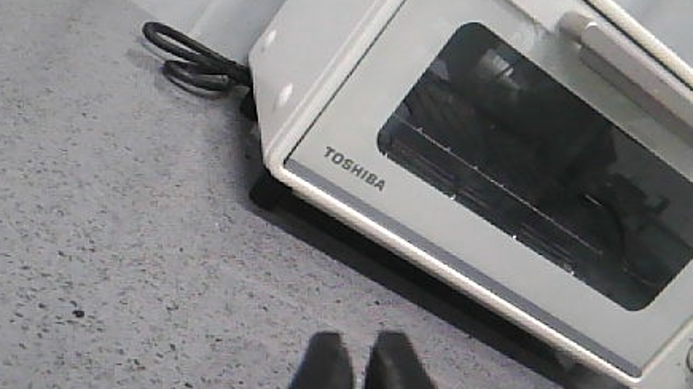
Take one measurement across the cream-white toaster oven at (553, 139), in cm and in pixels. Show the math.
Actual size: about 17.5 cm
Opposite edges: (438, 276), (645, 31)
Size in pixels = sqrt((645 - 438)^2 + (276 - 31)^2) = 321 px
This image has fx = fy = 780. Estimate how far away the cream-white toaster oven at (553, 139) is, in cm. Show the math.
Depth = focal length * actual size / size in pixels = 780 * 17.5 / 321 = 42.5 cm
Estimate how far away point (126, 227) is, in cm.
33.9
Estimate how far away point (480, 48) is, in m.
0.41
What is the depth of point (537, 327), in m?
0.49
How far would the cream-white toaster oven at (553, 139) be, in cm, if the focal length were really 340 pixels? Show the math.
Depth = focal length * actual size / size in pixels = 340 * 17.5 / 321 = 18.5 cm
